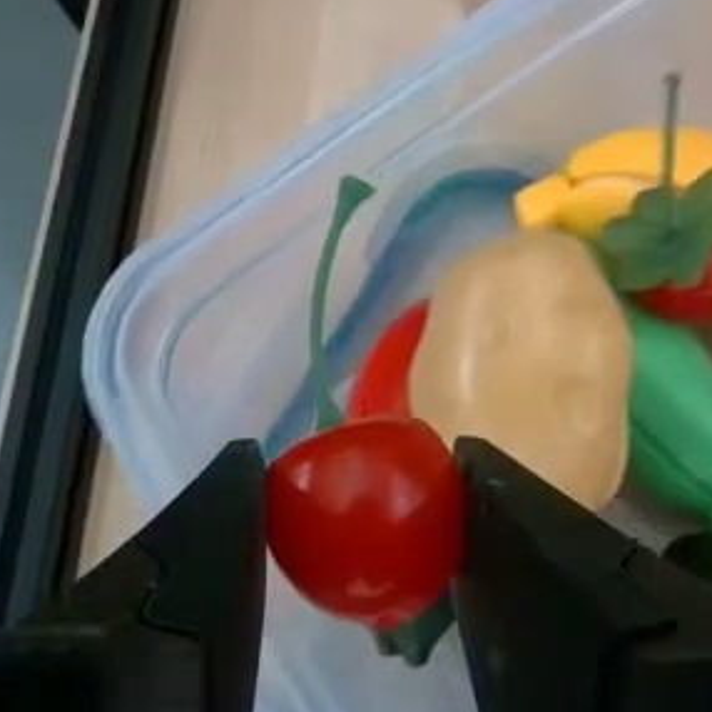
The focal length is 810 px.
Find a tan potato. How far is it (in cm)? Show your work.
Location: (524, 349)
Opposite edges: (431, 300), (627, 394)
Apparent span = sqrt((627 - 431)^2 + (394 - 300)^2) = 217 px
Physical span: about 3.9 cm
Depth = focal length * physical span / apparent span = 810 * 3.9 / 217 = 14.6 cm
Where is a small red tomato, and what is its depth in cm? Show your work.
Location: (364, 481)
Opposite edges: (364, 421), (364, 623)
Apparent span = 623 - 421 = 202 px
Physical span: about 2.3 cm
Depth = focal length * physical span / apparent span = 810 * 2.3 / 202 = 9.2 cm
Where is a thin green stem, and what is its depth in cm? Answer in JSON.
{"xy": [354, 192], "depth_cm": 17.1}
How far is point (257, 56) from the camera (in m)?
0.269
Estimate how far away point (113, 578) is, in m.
0.068
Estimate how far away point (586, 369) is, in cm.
14.0
